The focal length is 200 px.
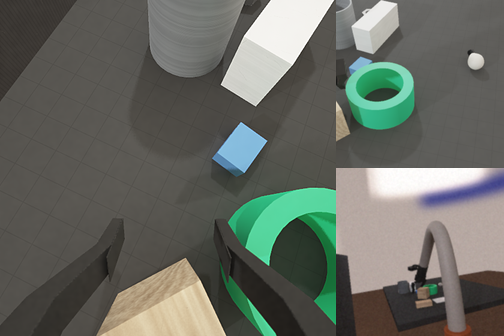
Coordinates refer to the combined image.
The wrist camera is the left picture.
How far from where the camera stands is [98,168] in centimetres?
17.9

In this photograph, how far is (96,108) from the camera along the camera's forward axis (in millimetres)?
192

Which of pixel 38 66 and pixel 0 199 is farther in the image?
pixel 38 66

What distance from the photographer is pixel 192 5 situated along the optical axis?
136 millimetres

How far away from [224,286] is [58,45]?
10.80 inches

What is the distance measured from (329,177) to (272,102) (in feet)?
0.290

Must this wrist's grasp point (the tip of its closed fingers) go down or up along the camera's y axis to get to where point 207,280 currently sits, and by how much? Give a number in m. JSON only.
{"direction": "down", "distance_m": 0.048}

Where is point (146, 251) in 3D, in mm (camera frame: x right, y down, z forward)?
(-17, 68, 165)

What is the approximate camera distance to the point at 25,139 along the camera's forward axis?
182 mm

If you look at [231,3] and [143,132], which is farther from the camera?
[143,132]

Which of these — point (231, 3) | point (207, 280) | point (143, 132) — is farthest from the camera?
point (143, 132)

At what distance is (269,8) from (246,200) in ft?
0.507

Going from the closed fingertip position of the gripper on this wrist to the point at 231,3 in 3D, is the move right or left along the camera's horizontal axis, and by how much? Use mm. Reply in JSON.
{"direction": "right", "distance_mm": 43}

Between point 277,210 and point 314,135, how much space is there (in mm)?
115

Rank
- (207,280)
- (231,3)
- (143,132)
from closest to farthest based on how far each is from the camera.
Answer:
(231,3) < (207,280) < (143,132)

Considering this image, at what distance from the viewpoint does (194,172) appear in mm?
182

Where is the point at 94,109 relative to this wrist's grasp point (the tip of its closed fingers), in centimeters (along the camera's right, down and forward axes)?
(-7.1, -9.8, 5.3)

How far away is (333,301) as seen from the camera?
0.493 ft

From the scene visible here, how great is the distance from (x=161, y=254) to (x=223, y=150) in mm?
101

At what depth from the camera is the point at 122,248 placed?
0.540ft

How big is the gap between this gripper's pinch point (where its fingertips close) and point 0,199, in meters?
0.145

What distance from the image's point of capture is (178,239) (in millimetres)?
168

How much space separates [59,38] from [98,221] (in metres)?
0.191

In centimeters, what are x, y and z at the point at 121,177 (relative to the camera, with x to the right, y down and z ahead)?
(-4.1, 0.9, 17.8)

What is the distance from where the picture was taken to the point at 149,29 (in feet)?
0.609

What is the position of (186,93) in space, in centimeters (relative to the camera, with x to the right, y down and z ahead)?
(1.8, -7.4, 20.0)

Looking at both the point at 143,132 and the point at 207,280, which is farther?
the point at 143,132
